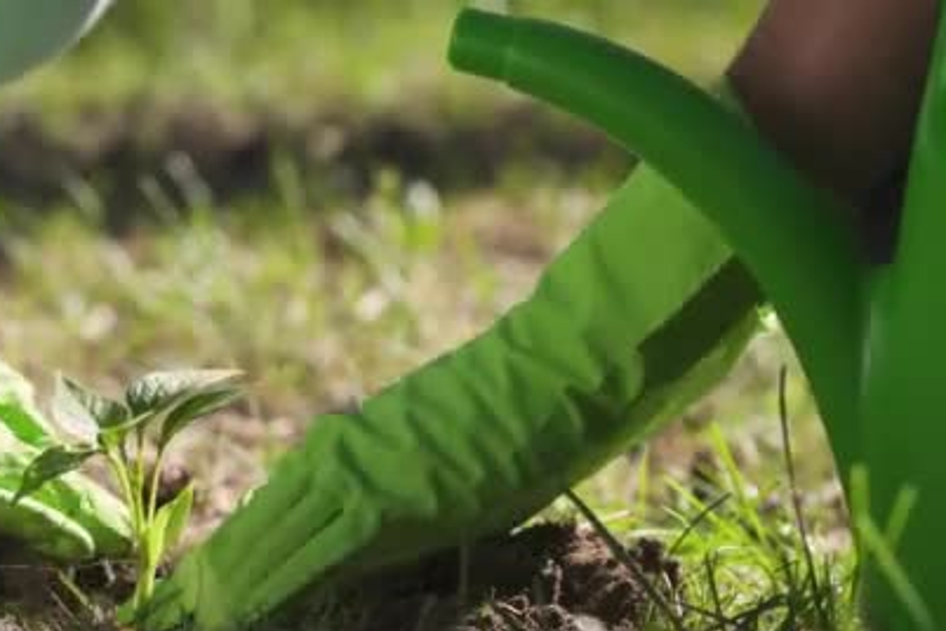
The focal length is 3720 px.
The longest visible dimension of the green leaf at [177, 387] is 0.04 m.
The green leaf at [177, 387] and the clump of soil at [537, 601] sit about 0.16 m from each other.
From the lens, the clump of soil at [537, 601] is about 1.45 m away.
